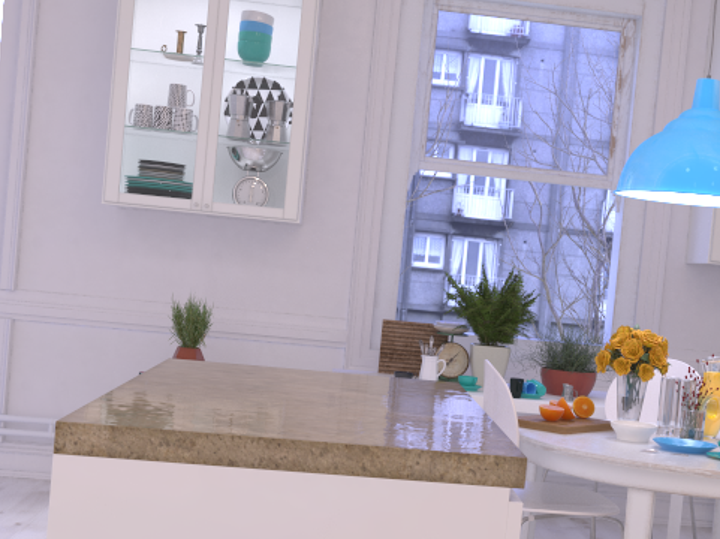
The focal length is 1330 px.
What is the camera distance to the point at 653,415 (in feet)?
16.1

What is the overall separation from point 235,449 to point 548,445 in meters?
2.03

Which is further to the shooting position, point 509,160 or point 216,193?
point 509,160

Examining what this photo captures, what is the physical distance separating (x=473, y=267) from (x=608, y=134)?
3281 mm

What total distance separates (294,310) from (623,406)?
2231mm

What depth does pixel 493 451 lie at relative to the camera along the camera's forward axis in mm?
1910

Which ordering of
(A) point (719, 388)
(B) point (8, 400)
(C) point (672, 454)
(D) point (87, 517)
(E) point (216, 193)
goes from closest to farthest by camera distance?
(D) point (87, 517) < (C) point (672, 454) < (A) point (719, 388) < (E) point (216, 193) < (B) point (8, 400)

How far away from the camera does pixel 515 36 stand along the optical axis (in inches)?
247

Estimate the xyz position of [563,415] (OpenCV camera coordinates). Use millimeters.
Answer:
(647, 464, 4175)

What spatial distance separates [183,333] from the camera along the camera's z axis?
5592 millimetres

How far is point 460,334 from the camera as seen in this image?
5.68 meters

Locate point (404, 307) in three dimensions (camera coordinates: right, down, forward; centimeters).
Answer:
(32, 27, 948)

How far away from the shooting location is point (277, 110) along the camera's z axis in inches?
226

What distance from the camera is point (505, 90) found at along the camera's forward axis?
6.29 metres

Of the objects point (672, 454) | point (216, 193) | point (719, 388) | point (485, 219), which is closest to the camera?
point (672, 454)

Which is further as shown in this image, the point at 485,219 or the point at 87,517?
the point at 485,219

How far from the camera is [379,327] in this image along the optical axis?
6.17 m

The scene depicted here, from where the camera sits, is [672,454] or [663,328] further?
[663,328]

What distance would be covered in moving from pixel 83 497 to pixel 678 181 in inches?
108

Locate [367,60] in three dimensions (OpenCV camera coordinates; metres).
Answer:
(0.04, -0.95, 6.13)

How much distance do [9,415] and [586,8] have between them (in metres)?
3.20

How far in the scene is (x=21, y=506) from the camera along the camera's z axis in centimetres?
542

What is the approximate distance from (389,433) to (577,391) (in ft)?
11.5
